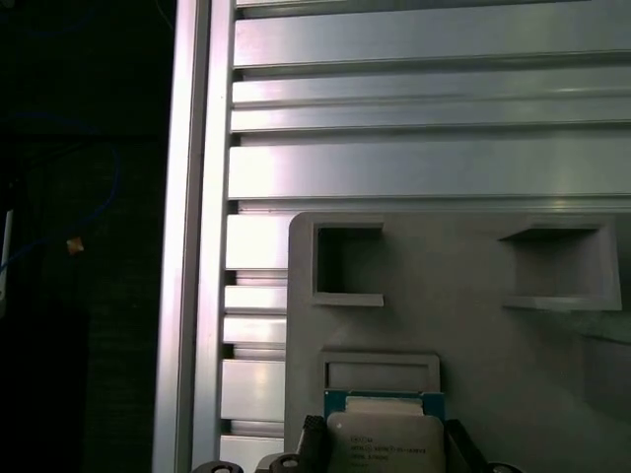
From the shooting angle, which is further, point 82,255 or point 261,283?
point 82,255

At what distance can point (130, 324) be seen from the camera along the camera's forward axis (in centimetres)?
114.8

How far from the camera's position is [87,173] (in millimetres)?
1192

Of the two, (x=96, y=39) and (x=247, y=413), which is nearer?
(x=247, y=413)

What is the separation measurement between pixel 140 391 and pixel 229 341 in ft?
3.62

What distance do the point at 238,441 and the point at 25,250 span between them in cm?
128.5

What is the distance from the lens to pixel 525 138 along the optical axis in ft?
0.69

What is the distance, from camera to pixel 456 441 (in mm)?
131

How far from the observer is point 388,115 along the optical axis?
8.43 inches

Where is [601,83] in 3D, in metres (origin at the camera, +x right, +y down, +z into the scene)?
(0.157, -0.087, 0.212)

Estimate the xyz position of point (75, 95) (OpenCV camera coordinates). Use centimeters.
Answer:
(-76.1, -46.6, 122.1)

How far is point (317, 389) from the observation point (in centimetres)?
19.7

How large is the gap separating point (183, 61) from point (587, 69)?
22.8 cm

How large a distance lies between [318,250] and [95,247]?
1.18 metres

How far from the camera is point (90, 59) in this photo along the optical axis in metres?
1.23

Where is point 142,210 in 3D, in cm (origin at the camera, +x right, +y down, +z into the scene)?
(-52.4, -9.7, 117.5)

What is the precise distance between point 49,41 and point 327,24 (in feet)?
4.73

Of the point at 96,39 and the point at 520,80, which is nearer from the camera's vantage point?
the point at 520,80

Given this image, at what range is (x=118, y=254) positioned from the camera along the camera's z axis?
116.6cm

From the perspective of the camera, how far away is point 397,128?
0.21 metres

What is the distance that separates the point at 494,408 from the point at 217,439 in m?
0.15
